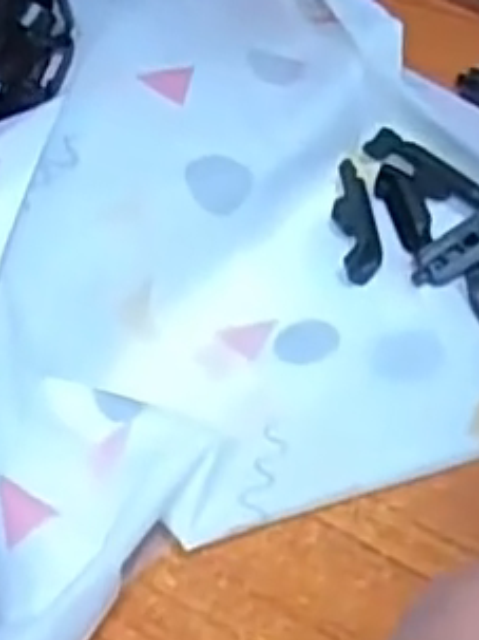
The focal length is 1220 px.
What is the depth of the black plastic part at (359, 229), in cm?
57.4
